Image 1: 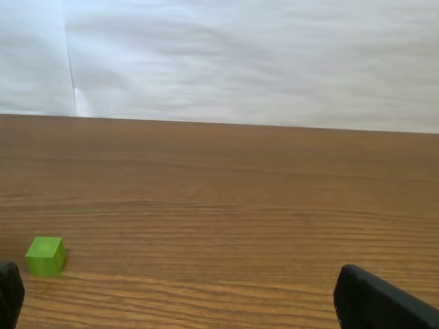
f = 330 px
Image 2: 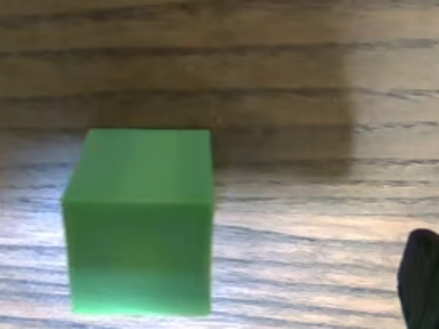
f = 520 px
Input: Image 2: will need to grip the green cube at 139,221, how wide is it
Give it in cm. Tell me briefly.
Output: 2.6 centimeters wide.
